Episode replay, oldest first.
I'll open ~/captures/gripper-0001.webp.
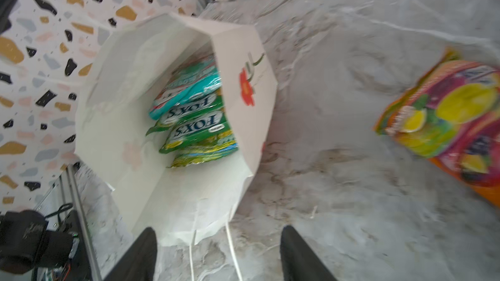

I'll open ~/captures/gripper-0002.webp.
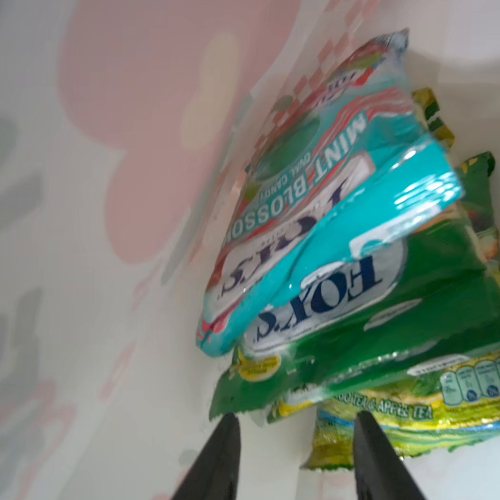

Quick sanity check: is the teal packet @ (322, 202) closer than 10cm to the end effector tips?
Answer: yes
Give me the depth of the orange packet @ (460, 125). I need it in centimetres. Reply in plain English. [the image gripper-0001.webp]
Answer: 20.6cm from the camera.
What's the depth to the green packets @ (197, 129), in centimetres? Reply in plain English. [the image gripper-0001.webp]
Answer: Somewhere near 31.8cm.
